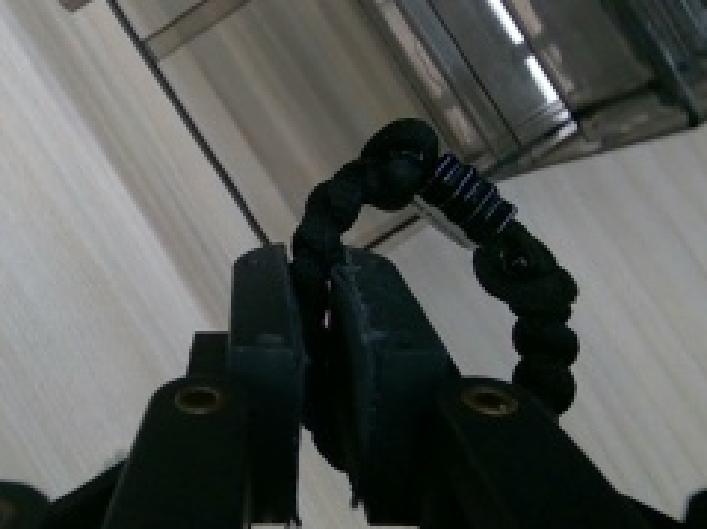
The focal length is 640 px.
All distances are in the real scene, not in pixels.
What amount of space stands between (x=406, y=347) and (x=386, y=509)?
20 millimetres

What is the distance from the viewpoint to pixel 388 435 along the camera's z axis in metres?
0.078

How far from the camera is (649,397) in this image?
0.233 meters

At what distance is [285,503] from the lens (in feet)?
0.251

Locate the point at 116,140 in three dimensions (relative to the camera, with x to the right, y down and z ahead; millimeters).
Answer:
(-77, -41, 201)

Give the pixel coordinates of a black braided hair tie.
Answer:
(454, 240)

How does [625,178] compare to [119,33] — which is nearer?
[119,33]

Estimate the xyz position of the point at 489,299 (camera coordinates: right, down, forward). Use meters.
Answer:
(0.044, 0.012, 0.222)

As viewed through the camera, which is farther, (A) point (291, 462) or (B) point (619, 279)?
(B) point (619, 279)

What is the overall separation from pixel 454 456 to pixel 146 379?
15.8 cm

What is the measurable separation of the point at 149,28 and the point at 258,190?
6.4 cm

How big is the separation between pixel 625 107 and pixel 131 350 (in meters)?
0.155

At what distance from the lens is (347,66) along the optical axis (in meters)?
0.213

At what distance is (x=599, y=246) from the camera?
229 mm

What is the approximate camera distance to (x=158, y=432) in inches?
2.45

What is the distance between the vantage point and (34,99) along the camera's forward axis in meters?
0.196

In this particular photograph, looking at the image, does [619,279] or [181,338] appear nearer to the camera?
[181,338]

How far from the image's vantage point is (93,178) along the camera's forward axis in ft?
0.656
